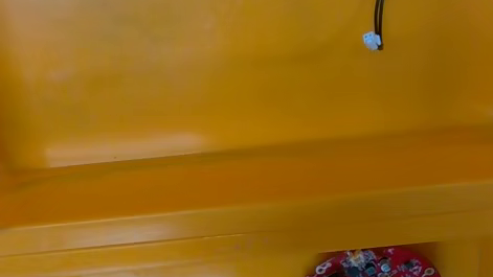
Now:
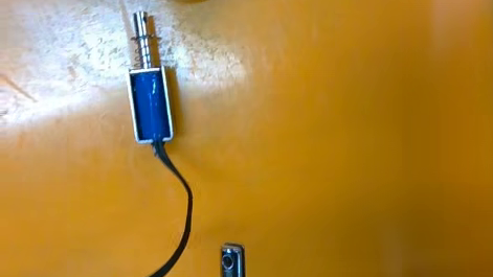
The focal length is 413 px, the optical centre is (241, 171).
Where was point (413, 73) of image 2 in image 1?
out of view
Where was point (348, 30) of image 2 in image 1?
out of view
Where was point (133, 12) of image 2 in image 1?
out of view
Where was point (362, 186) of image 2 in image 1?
out of view
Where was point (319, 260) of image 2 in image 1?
[356, 13]
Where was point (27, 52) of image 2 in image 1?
out of view
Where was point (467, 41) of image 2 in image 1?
out of view
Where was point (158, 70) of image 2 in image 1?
out of view
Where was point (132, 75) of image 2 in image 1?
out of view
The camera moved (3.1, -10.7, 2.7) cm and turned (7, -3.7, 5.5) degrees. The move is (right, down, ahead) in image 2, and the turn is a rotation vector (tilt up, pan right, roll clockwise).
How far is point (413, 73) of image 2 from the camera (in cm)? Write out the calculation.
In image 1: out of view, so can't triangulate
Depth ≈ 17.5 cm
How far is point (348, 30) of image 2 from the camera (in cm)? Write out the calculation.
In image 1: out of view, so can't triangulate
Depth ≈ 17.1 cm
